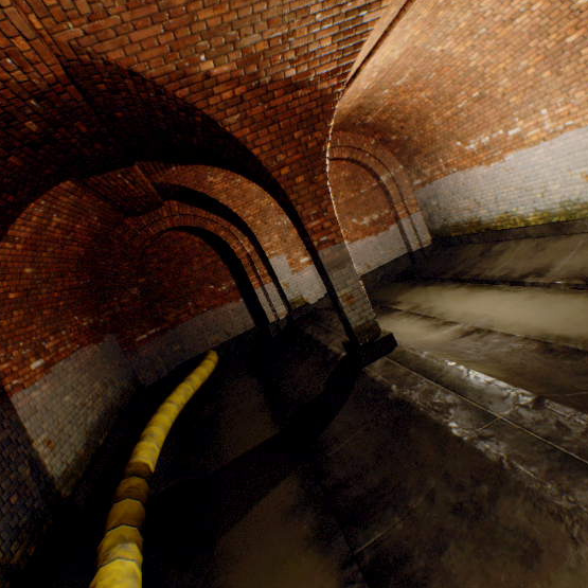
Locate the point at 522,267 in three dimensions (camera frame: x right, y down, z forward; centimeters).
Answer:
(456, -55, 697)

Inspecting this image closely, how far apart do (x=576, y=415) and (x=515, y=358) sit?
1603 millimetres

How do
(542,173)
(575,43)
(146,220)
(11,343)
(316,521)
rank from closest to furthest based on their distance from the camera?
(316,521), (11,343), (575,43), (542,173), (146,220)

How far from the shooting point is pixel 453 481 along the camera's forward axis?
2.90 metres

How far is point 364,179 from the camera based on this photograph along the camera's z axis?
1052 centimetres

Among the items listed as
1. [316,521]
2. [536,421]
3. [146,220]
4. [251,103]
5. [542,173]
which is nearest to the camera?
[536,421]

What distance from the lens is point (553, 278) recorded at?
604 centimetres

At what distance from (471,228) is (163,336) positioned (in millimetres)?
8996

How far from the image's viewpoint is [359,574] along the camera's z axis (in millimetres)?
2835

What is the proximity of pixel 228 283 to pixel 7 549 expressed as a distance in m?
7.33

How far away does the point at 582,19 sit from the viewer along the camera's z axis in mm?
4857

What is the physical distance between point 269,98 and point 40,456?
5444mm

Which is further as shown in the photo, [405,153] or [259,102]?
[405,153]

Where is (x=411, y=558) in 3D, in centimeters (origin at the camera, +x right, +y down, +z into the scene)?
(87, 197, 264)

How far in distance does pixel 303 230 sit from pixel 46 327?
187 inches

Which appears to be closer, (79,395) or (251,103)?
(251,103)

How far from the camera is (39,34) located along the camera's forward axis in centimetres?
240

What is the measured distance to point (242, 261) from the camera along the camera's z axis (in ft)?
31.4

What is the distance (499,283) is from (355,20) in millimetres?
5565

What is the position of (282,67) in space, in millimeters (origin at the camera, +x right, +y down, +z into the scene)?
(-141, -2572, 3751)

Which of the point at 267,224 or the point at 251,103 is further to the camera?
the point at 267,224

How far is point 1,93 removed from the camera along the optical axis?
8.67ft

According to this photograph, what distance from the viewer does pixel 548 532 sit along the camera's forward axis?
7.24 feet
